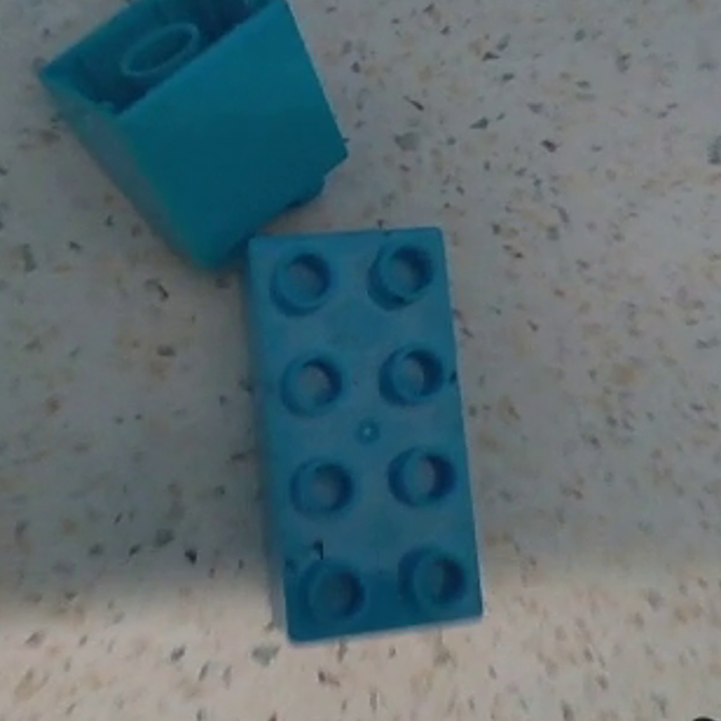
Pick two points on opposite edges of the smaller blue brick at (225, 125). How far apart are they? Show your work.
Real size: about 4.3 cm
Endpoints: (132, 2), (287, 208)
Apparent size = sqrt((287 - 132)^2 + (208 - 2)^2) = 258 px
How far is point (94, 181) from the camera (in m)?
0.156
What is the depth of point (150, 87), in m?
0.137
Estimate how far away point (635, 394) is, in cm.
17.2
